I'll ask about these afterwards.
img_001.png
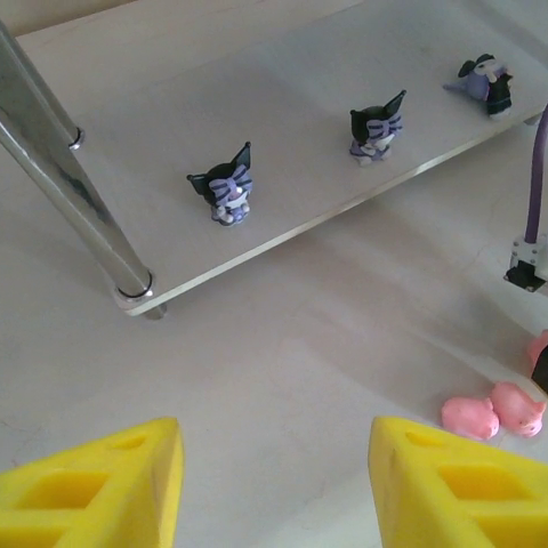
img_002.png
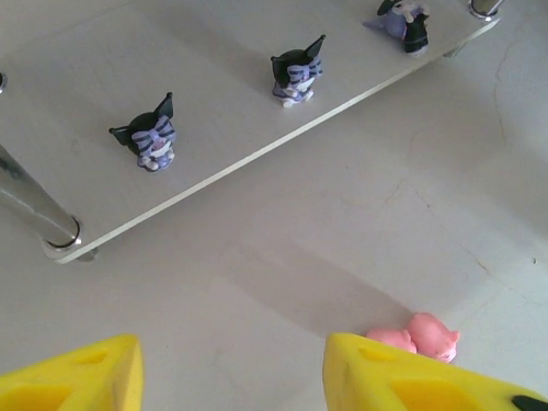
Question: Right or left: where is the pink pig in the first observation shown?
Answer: Right

